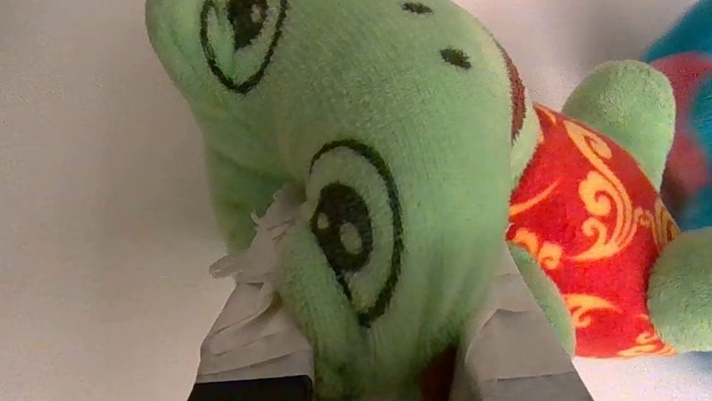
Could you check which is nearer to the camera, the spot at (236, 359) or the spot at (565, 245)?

The spot at (236, 359) is in front.

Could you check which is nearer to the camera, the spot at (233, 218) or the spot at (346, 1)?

The spot at (346, 1) is in front.

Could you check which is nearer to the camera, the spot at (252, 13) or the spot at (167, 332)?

The spot at (252, 13) is in front.

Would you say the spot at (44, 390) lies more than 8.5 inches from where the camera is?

no

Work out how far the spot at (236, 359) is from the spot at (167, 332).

About 3.8 inches, straight-line.

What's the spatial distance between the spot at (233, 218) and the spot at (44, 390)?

About 3.2 inches.

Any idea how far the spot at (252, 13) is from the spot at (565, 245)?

~3.6 inches

